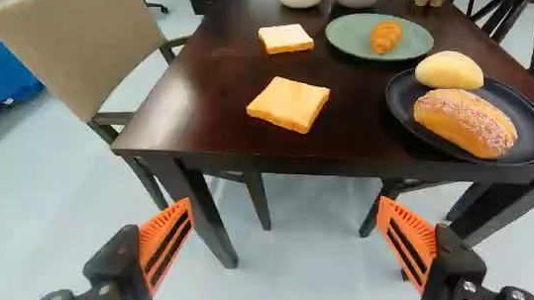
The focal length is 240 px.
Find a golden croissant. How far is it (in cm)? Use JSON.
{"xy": [385, 36], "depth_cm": 53.1}
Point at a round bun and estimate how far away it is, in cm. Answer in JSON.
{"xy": [449, 71], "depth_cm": 41.3}
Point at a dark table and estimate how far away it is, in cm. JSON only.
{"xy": [221, 109], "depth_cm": 41.9}
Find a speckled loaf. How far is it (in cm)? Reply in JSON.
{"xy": [467, 121], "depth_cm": 32.5}
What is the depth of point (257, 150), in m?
0.36
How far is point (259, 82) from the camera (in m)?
0.47
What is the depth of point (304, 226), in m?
1.01
